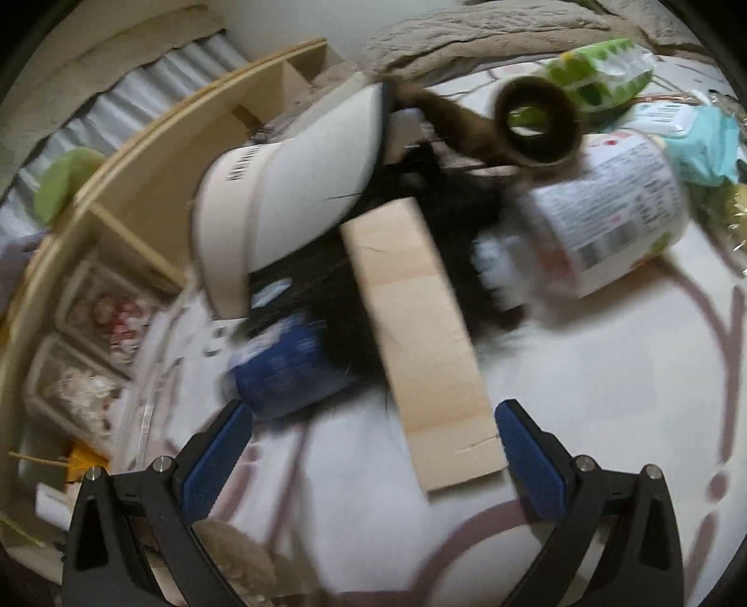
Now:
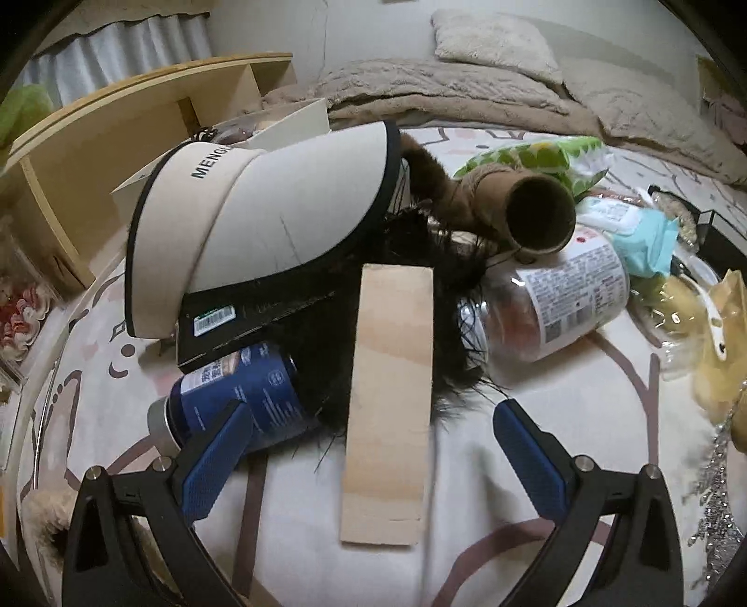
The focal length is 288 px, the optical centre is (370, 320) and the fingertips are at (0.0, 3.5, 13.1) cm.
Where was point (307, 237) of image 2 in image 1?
[327, 206]
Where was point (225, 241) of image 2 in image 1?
[267, 225]
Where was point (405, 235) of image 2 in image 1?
[427, 181]
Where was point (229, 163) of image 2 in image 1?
[260, 159]
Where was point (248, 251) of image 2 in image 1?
[283, 229]
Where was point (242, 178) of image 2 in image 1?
[271, 168]
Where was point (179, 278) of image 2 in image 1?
[238, 266]
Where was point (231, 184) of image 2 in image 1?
[262, 177]
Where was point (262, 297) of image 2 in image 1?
[313, 262]
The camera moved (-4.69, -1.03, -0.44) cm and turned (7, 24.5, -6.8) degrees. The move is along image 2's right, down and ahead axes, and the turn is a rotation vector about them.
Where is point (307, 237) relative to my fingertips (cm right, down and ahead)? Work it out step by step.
Match in image 1: (327, 206)
Lens distortion: small
Without the rotation = (327, 206) rotated by (-7, -24.5, 6.8) degrees = (204, 218)
Parallax in x = 204 - 307 = -103 px
Pixels from centre = 204 - 370 = -166 px
Depth = (focal length × move right - pixels from centre × move ahead) / parallax = (288 × (-4.69) - (-166) × (-0.44)) / (-103) = (-1350.72 - 73.04) / (-103) = -1423.76 / (-103) = 13.8 cm
Right of the camera ≈ -3.2 cm
Down from the camera ≈ -4.1 cm
Offset = (right, down, depth) - fingertips = (-3.2, -4.1, 13.8) - (0.0, 3.5, 13.1) = (-3.2, -7.6, 0.7) cm
Between the fingers? no
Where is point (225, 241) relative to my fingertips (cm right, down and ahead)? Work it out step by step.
Match in image 1: (267, 225)
Lens distortion: significant, but it mostly cancels in the depth
Without the rotation = (267, 225) rotated by (-7, -24.5, 6.8) degrees = (115, 219)
Parallax in x = 115 - 225 = -110 px
Pixels from centre = 115 - 370 = -255 px
Depth = (focal length × move right - pixels from centre × move ahead) / parallax = (288 × (-4.69) - (-255) × (-0.44)) / (-110) = (-1350.72 - 112.2) / (-110) = -1462.92 / (-110) = 13.3 cm
Right of the camera ≈ -7.6 cm
Down from the camera ≈ -4.2 cm
Offset = (right, down, depth) - fingertips = (-7.6, -4.2, 13.3) - (0.0, 3.5, 13.1) = (-7.6, -7.7, 0.2) cm
Between the fingers? no
